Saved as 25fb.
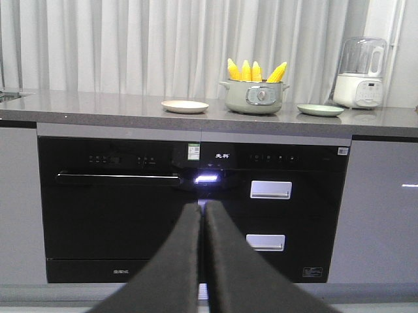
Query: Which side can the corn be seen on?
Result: right
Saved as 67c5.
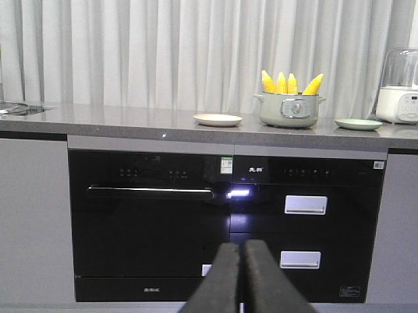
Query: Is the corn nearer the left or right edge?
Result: right
